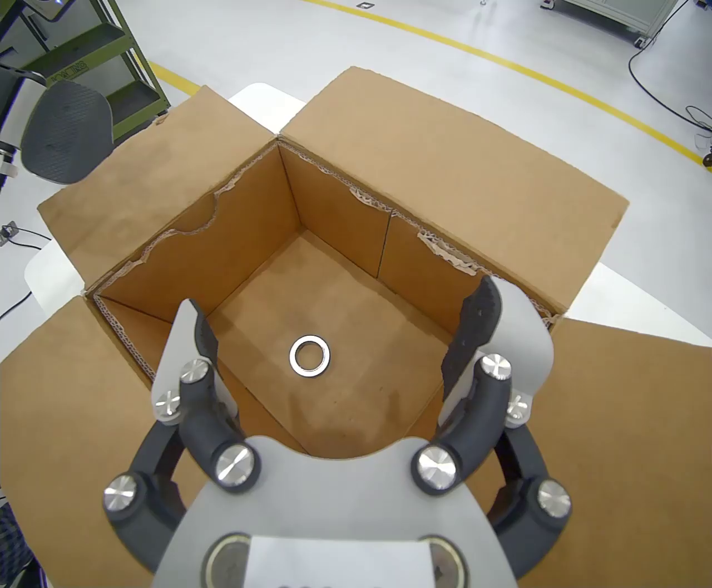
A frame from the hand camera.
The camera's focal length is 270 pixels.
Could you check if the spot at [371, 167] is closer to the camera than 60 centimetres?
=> yes
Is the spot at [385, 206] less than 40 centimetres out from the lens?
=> yes
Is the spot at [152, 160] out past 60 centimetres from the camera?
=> no
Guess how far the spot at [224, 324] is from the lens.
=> 35.5 centimetres
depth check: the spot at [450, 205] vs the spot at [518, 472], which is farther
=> the spot at [450, 205]
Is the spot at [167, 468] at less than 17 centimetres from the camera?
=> yes
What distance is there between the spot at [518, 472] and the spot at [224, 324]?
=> 35.6 centimetres
